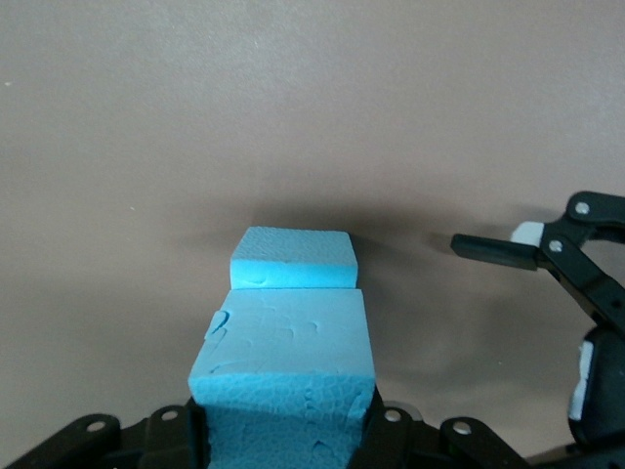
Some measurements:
How much further from the camera does the spot at pixel (562, 358) appear to be than the spot at pixel (131, 230), in inches?
1.5 inches

Tell me: the spot at pixel (245, 50) or the spot at pixel (473, 353), which is nearer the camera?
the spot at pixel (245, 50)

Which one is closer to the lens, the spot at pixel (395, 30) or the spot at pixel (605, 428), in this image?
the spot at pixel (605, 428)

